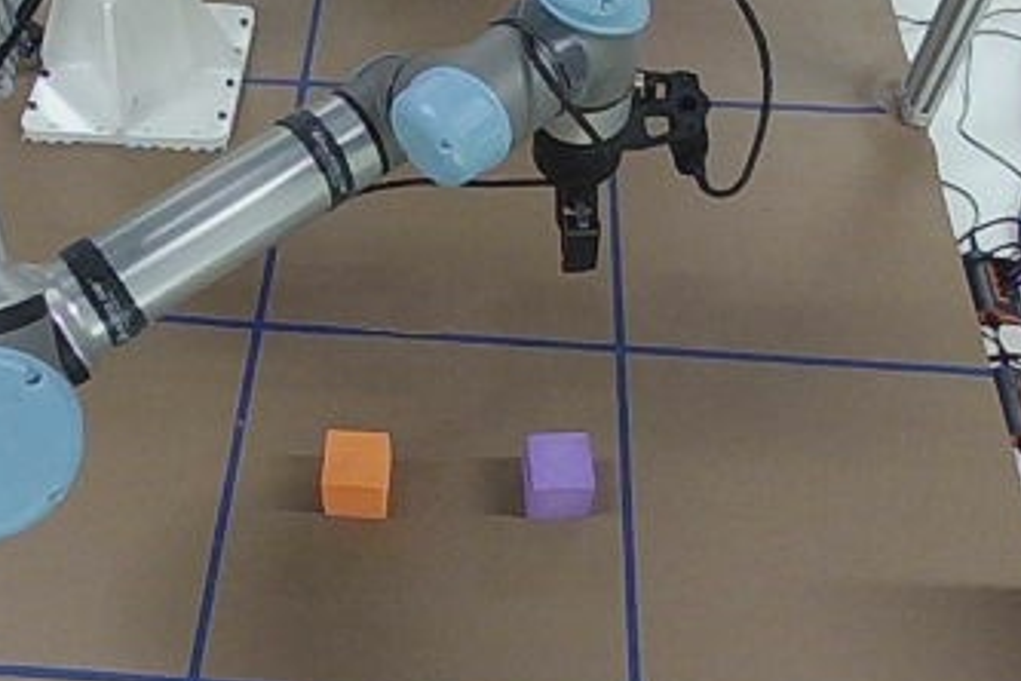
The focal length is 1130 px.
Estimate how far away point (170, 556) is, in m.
1.089
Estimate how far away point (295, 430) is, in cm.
117.2
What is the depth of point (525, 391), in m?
1.201
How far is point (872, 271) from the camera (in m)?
1.301
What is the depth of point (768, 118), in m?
1.447
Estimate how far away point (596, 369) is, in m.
1.221
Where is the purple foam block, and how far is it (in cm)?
(559, 464), 108.2 cm
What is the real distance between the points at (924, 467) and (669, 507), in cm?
26.8
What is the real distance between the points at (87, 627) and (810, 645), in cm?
66.8
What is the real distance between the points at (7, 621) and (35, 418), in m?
0.510
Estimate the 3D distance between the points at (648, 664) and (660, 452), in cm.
22.5
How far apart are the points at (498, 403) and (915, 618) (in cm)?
44.6
